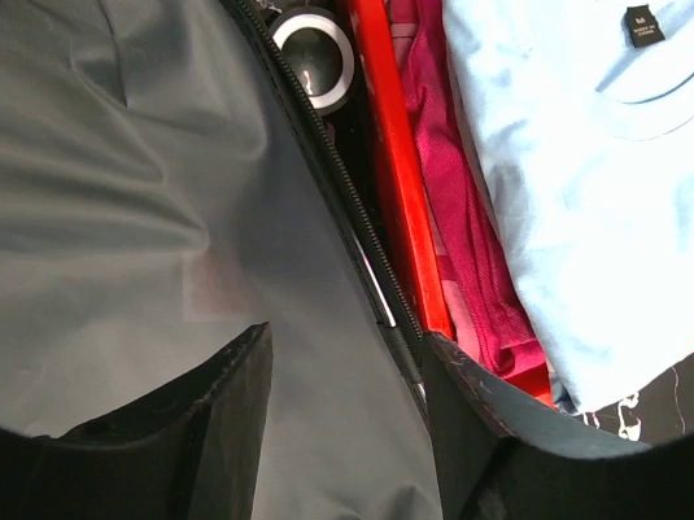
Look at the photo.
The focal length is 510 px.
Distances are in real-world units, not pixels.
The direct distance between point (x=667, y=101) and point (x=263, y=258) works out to 9.0 in.
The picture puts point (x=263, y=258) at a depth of 11.4 in.
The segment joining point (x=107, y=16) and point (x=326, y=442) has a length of 10.0 in.
